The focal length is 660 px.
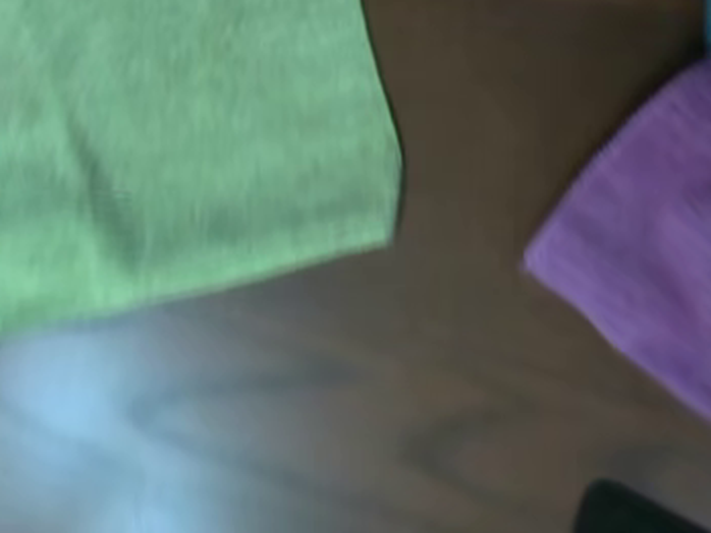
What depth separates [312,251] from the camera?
0.310 metres

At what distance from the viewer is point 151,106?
29.8cm

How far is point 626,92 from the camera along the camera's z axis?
12.06 inches

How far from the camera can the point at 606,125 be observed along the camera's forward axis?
1.010ft

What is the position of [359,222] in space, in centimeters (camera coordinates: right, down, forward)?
(0.1, -2.0, 30.9)

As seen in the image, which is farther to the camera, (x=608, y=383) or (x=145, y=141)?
(x=608, y=383)

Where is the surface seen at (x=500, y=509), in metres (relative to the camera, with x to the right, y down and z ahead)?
(0.069, 0.119, 0.331)

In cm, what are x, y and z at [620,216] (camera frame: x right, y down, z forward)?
(10.9, -2.1, 29.8)

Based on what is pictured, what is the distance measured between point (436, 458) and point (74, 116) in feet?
0.782

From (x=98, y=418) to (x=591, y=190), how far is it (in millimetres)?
253

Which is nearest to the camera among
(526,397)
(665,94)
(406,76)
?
(665,94)

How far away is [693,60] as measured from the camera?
0.306 m

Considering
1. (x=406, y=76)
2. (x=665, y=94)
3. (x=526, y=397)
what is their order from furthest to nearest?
(x=526, y=397) > (x=406, y=76) > (x=665, y=94)

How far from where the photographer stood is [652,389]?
325mm

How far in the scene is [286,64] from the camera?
0.299 metres

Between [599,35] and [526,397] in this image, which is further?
[526,397]

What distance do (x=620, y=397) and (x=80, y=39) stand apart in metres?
0.300

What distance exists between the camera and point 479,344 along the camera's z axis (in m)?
0.319

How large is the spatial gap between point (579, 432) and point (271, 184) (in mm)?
186

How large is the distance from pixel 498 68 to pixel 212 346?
0.181m

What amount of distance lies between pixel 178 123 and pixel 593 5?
0.187 m

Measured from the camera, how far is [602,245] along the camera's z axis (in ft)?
0.984

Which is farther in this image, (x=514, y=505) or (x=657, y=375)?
(x=514, y=505)
